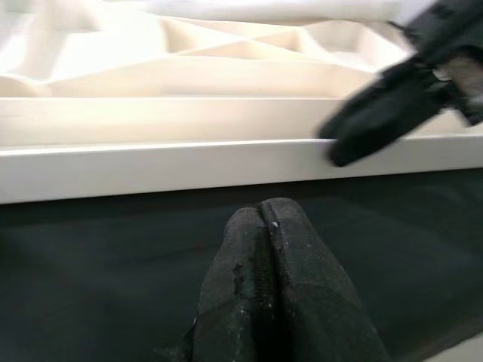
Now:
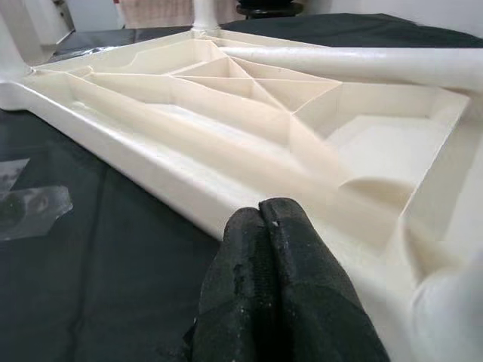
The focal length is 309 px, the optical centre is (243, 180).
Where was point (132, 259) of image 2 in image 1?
out of view
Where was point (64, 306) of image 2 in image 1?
out of view
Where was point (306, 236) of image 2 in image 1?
on the gripper
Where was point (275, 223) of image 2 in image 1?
on the gripper
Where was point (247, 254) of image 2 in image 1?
on the gripper
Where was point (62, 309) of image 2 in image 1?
out of view
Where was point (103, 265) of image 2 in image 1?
out of view
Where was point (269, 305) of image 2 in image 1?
on the gripper
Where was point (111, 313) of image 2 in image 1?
out of view
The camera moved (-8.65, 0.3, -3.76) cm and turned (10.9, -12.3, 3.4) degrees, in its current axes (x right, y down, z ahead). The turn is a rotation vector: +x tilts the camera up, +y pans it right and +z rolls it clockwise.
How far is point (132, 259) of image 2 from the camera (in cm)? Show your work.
Match in image 1: out of view, so can't triangulate
Depth: about 19.5 cm
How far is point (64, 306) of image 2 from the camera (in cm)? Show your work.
Match in image 1: out of view, so can't triangulate
Depth: about 17.0 cm
